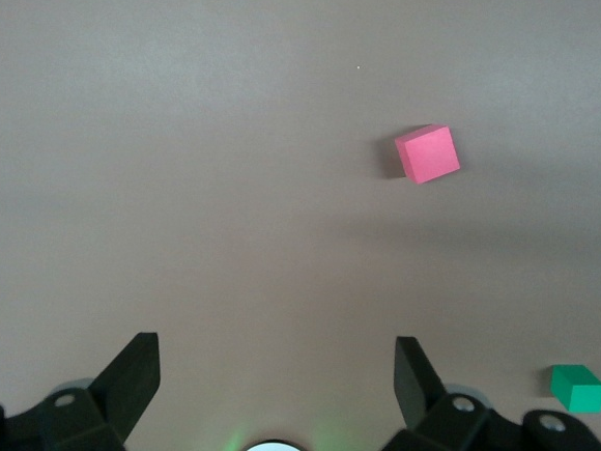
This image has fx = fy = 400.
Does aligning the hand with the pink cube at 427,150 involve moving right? yes
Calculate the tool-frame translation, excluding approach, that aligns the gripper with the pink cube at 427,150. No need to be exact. The gripper should go 17 centimetres right and 10 centimetres up.
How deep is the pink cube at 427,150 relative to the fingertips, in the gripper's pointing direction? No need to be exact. Close to 37 centimetres.
